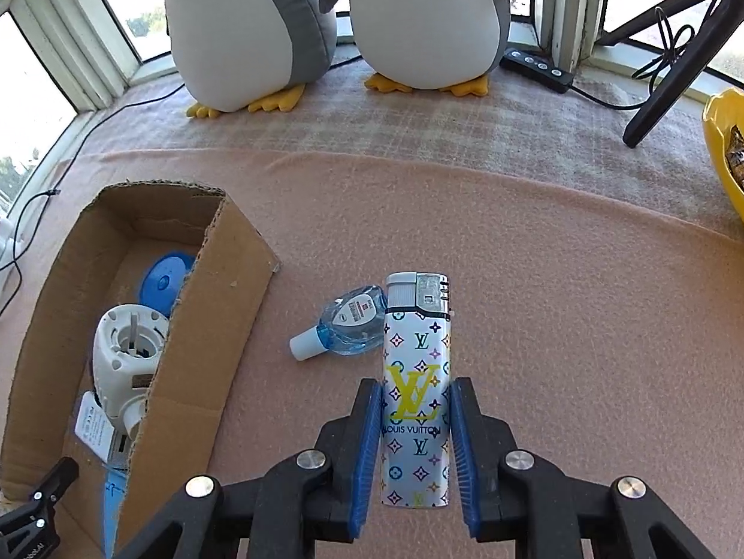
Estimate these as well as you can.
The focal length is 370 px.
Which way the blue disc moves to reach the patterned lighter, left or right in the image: right.
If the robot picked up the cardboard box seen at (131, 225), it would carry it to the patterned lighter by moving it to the right in the frame.
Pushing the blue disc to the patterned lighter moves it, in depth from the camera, closer
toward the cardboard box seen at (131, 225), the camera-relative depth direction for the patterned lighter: farther
